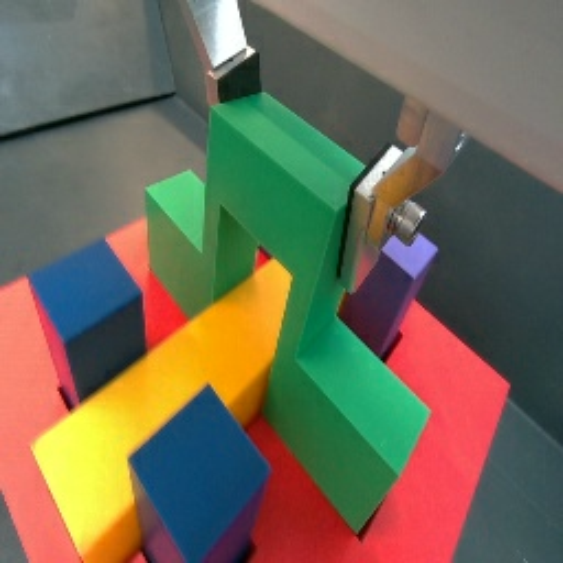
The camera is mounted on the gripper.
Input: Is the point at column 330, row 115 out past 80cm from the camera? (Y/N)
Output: N
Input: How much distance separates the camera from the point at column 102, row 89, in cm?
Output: 40.2cm
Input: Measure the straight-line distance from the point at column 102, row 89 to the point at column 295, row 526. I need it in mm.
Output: 416mm
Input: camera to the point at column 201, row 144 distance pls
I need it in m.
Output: 0.410m
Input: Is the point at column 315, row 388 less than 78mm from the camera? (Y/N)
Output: N
